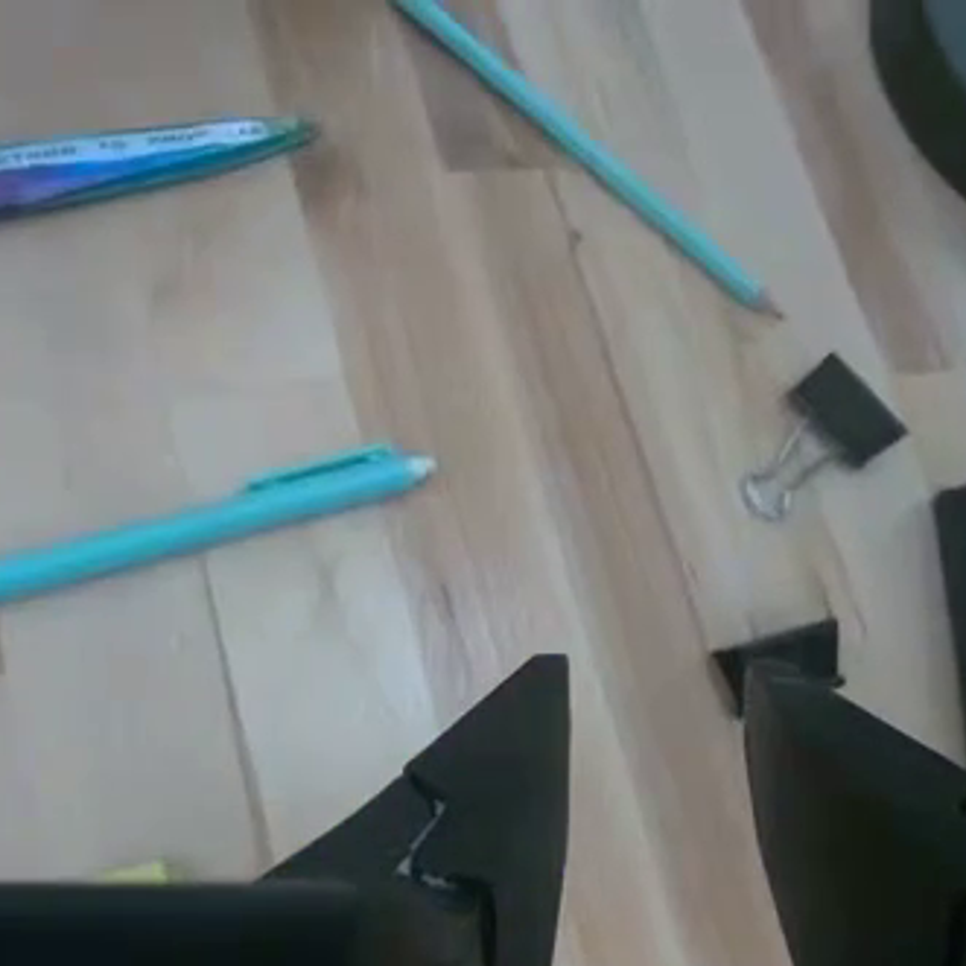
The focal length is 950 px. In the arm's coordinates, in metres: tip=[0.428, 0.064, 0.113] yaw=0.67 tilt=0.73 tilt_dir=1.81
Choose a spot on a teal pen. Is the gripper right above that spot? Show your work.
Teal pen: pixel (369, 477)
Where the gripper would land: (425, 755)
Gap right in the image ≈ -0.018 m
Gap up in the image ≈ 0.066 m
Image right, in the arm's axes = (cos(yaw), sin(yaw)) = (cos(0.67), sin(0.67)) = (0.784, 0.621)
Image up, in the arm's axes = (-sin(yaw), cos(yaw)) = (-0.621, 0.784)
Move = gap right × image right + gap up × image up = -0.018 × (0.784, 0.621) + 0.066 × (-0.621, 0.784) = (-0.055, 0.041) m
Goal = tip + move = (0.428, 0.064) + (-0.055, 0.041) = (0.373, 0.105) m
Length of the move = √((-0.055)² + 0.041²) = 0.069 m
Lined up (within 0.02 m)? 0.069 ≥ 0.02, so no
